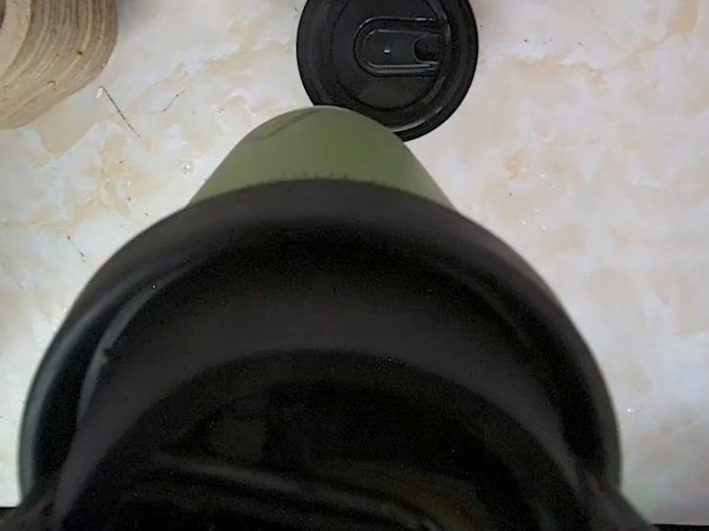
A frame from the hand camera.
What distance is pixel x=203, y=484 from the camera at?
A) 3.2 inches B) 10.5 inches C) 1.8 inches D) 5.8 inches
A) 3.2 inches
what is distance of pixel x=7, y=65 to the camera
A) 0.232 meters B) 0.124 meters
A) 0.232 meters
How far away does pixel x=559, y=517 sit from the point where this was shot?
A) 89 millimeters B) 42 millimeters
A) 89 millimeters
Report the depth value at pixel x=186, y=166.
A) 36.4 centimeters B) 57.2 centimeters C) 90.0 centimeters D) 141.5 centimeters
A) 36.4 centimeters
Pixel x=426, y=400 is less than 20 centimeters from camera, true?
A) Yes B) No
A) Yes
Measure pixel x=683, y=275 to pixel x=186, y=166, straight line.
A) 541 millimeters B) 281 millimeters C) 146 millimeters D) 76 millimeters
B) 281 millimeters
